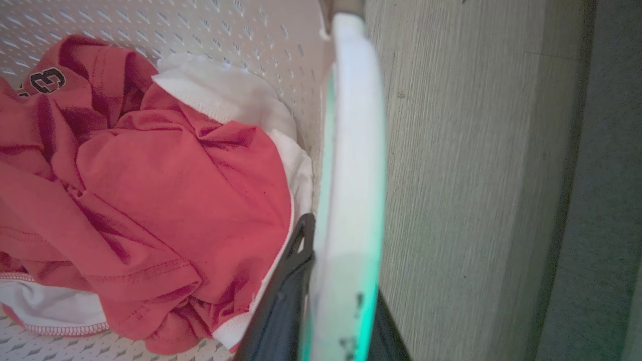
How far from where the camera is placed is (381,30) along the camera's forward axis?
22.6 cm

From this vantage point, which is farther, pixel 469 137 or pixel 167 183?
pixel 469 137

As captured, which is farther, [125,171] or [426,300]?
[426,300]

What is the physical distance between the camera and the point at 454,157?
0.22 m

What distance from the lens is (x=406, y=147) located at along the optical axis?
0.728 feet

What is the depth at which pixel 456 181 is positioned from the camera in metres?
0.22

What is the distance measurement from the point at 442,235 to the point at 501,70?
0.506ft

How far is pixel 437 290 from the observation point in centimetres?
21.7

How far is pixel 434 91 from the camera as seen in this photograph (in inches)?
8.67

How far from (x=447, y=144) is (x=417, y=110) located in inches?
1.58

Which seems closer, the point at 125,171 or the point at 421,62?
the point at 125,171

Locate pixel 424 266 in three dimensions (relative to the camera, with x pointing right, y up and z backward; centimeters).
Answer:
(9.2, -7.8, -21.8)

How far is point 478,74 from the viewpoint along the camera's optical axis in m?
0.22

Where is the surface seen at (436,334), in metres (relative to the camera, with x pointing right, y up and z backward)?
(0.104, -0.140, -0.219)

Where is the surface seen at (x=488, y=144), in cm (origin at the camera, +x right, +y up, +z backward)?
(14.6, 2.9, -21.4)

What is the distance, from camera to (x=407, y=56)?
0.22m

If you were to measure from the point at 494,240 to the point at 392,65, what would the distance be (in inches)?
7.08

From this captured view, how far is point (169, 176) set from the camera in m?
0.16

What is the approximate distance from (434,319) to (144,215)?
0.24 m

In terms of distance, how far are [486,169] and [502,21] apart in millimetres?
133

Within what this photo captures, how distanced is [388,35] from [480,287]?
240 mm
